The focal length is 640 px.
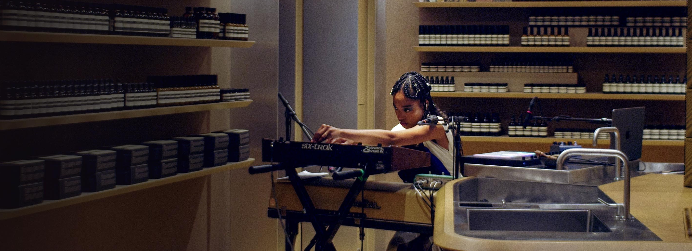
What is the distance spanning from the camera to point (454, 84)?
233 inches

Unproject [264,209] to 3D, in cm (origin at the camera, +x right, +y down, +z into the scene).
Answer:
(-52, 54, 408)

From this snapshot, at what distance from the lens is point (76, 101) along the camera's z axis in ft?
8.15

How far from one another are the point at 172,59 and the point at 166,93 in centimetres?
43

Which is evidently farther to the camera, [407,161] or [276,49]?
[276,49]

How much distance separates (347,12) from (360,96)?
759 millimetres

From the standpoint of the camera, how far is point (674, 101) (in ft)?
18.8

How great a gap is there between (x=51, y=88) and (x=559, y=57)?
15.1 ft

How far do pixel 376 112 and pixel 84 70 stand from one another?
3.21 metres

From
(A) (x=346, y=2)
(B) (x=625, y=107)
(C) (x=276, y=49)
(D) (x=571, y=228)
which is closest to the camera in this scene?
(D) (x=571, y=228)

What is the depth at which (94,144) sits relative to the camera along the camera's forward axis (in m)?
2.87

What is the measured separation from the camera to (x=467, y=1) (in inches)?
231

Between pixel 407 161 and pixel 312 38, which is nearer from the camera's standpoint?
pixel 407 161

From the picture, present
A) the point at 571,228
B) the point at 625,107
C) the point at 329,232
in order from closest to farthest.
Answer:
the point at 571,228 → the point at 329,232 → the point at 625,107

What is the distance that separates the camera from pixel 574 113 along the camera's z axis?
5.97 metres

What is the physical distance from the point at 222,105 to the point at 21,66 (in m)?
0.99

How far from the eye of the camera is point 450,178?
277cm

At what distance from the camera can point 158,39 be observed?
9.28ft

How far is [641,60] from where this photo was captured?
5.75 m

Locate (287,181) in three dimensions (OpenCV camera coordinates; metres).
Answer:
(-0.27, 0.26, 2.95)

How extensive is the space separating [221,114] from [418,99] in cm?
115

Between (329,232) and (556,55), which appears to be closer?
(329,232)

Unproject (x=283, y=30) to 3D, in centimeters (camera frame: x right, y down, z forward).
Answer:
(-41, -63, 422)
